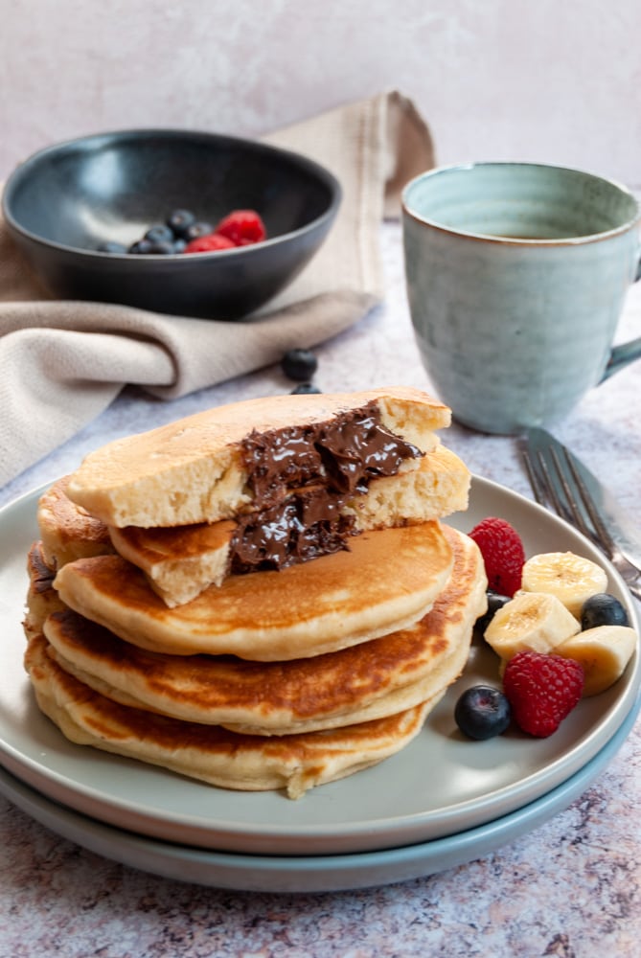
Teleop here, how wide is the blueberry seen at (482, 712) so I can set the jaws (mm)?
16
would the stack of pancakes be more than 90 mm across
yes
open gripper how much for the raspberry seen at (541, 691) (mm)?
22
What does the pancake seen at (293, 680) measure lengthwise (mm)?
114
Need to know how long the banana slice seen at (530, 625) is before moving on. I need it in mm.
27
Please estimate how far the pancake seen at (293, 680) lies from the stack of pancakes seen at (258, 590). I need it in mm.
29
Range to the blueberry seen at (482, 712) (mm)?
462
